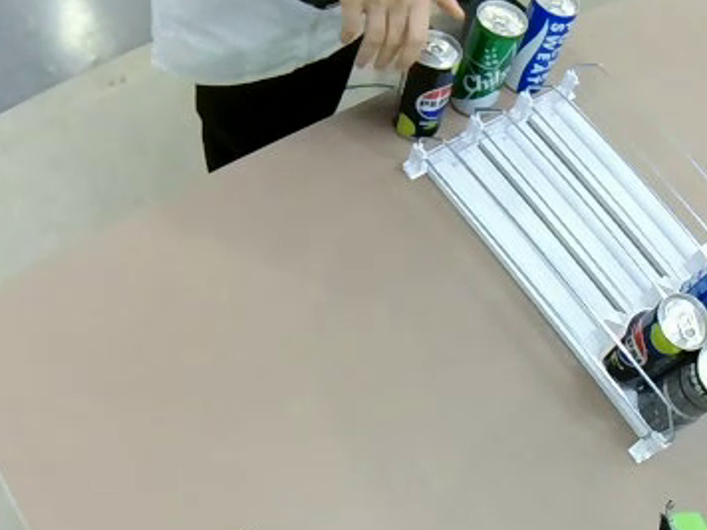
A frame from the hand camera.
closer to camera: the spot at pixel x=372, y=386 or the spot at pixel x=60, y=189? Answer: spot at pixel x=372, y=386
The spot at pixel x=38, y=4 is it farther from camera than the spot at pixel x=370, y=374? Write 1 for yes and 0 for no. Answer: 1
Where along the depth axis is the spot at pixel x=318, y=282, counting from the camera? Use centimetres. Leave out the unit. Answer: 67.0
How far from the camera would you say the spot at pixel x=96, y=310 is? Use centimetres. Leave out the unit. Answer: 63.6
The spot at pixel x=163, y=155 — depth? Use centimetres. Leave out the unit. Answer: 176.9
